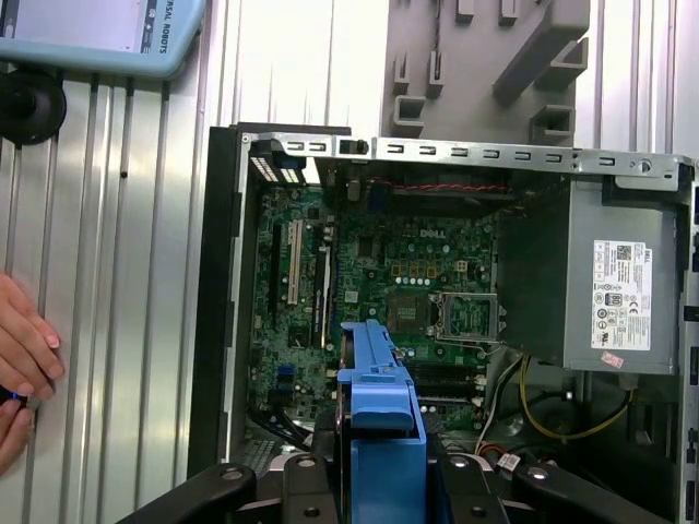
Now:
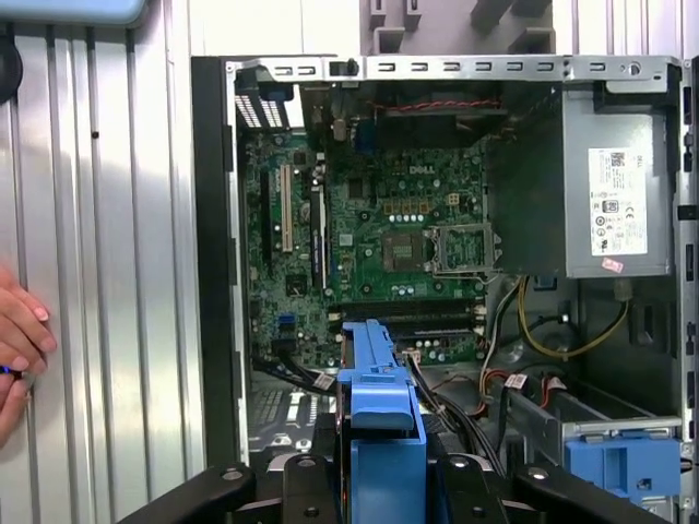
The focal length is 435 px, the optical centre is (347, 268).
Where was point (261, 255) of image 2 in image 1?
[267, 305]
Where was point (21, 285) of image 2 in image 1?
[38, 312]
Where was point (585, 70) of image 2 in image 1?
[594, 164]
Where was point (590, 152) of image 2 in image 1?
[595, 243]
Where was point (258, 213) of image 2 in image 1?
[268, 263]
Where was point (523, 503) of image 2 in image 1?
on the gripper
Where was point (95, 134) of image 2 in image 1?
[124, 174]
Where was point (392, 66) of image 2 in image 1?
[401, 148]
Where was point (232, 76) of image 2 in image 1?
[247, 146]
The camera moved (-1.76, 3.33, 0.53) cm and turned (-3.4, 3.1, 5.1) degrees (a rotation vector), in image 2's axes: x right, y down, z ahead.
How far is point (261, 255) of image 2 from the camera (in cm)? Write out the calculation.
Same point in image 1: (267, 305)
Lens distortion: small
With the camera's turn undone = (267, 305) rotated by (3.4, -3.1, -5.1) degrees = (245, 287)
Shift in y = 287 - 255 = 32 px
Pixels from centre = 287 - 268 = 19 px
Depth = (focal length × move down - pixels from centre × move ahead) / shift = (435 × 3.33 - 19 × 0.53) / 32 = (1448.55 - 10.07) / 32 = 1438.48 / 32 = 45.0 cm
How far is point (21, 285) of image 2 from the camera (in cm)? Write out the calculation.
Same point in image 1: (38, 312)
Lens distortion: small
With the camera's turn undone = (38, 312) rotated by (3.4, -3.1, -5.1) degrees = (8, 317)
Shift in y = 317 - 285 = 32 px
Pixels from centre = 317 - 268 = 49 px
Depth = (focal length × move down - pixels from centre × move ahead) / shift = (435 × 3.33 - 49 × 0.53) / 32 = (1448.55 - 25.97) / 32 = 1422.58 / 32 = 44.5 cm
